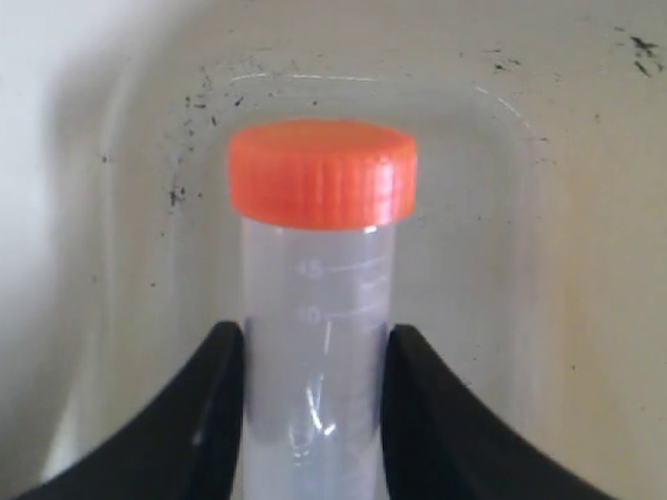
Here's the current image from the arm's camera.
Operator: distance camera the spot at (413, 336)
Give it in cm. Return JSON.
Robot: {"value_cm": 11.2}
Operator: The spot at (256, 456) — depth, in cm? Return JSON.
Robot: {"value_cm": 10.6}
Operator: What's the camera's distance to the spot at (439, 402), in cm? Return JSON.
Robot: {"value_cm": 8.9}
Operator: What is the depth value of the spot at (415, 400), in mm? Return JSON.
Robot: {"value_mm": 92}
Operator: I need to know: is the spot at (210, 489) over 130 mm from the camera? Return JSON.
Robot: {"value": false}
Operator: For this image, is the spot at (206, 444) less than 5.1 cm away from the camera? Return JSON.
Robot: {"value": false}
